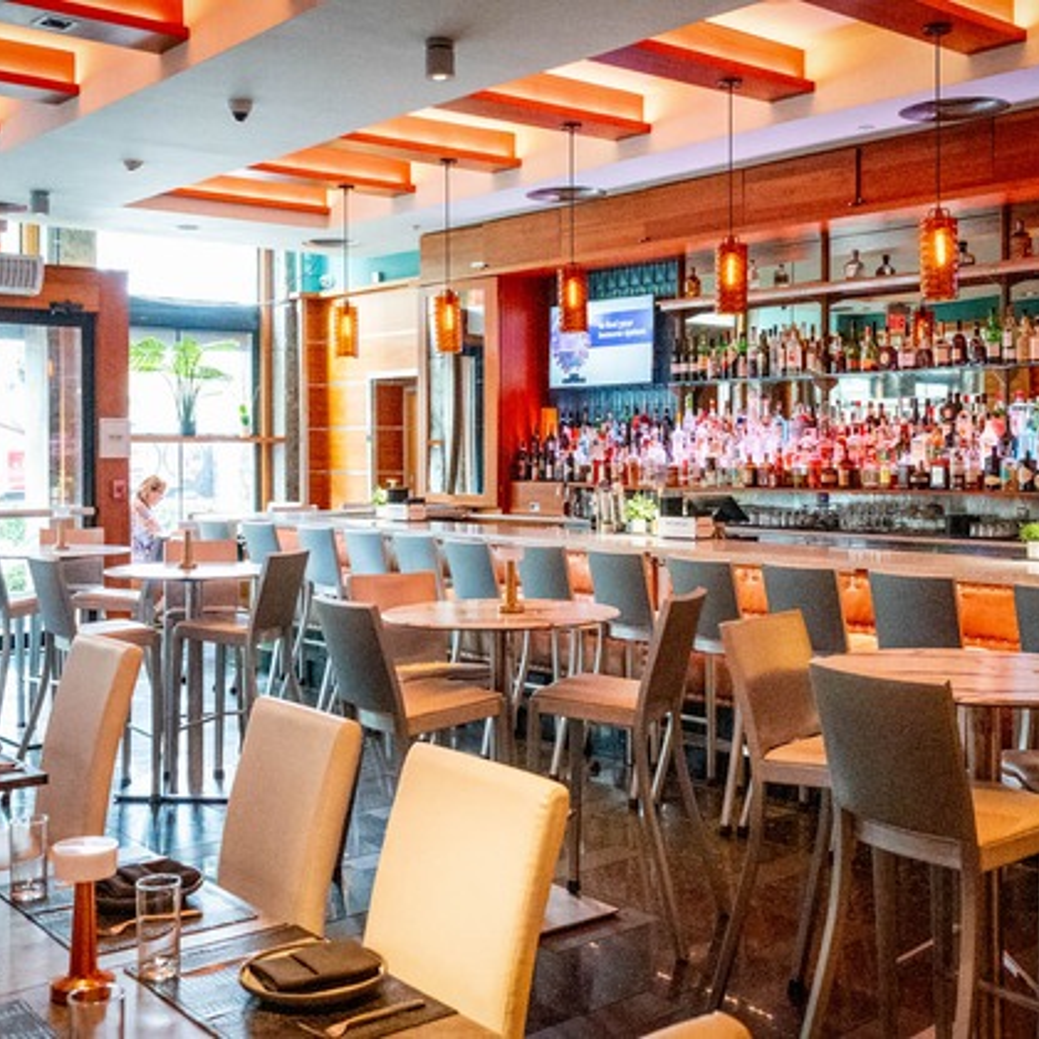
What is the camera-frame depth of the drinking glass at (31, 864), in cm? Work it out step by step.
Opposite edges: (29, 815), (30, 904)
Actual size across the line of sight ≈ 15.0 cm
Size in pixels = √((30 - 29)² + (904 - 815)²) = 89 px
Focal length ≈ 1380 px
Distance from the camera = focal length · actual size / size in pixels = 1380 · 15.0 / 89 = 232.6 cm
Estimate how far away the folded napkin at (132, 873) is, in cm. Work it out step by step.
Opposite edges: (98, 892), (199, 871)
Actual size across the line of sight ≈ 17.4 cm
Size in pixels = √((199 - 98)² + (892 - 871)²) = 103 px
Distance from the camera = focal length · actual size / size in pixels = 1380 · 17.4 / 103 = 233.1 cm
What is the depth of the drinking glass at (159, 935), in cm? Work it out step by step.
Opposite edges: (159, 873), (159, 983)
Actual size across the line of sight ≈ 16.1 cm
Size in pixels = 983 - 873 = 110 px
Distance from the camera = focal length · actual size / size in pixels = 1380 · 16.1 / 110 = 202.0 cm
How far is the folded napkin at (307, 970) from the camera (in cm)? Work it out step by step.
Opposite edges: (254, 979), (376, 954)
Actual size across the line of sight ≈ 17.2 cm
Size in pixels = √((376 - 254)² + (979 - 954)²) = 125 px
Distance from the camera = focal length · actual size / size in pixels = 1380 · 17.2 / 125 = 189.9 cm
